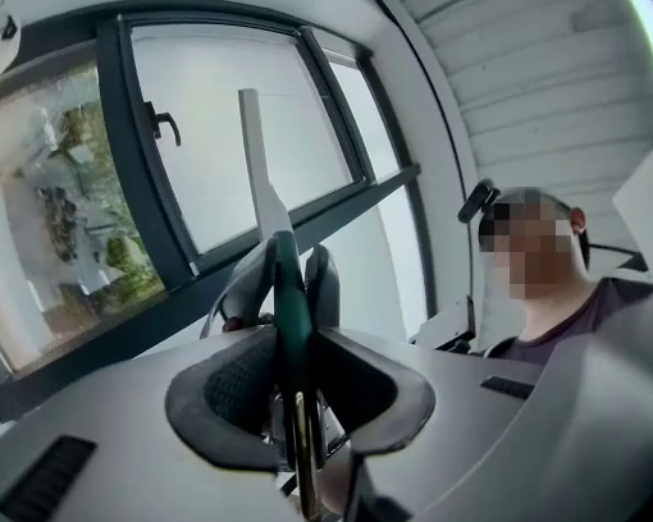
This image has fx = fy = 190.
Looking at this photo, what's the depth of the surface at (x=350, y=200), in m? 0.710 m
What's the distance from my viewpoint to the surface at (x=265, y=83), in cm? 53.7 cm
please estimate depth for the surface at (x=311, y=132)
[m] 0.708 m
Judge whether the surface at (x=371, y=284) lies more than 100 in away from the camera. no
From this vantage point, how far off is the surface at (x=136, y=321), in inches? 11.1 in
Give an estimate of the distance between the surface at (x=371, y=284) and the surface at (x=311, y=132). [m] 0.799 m
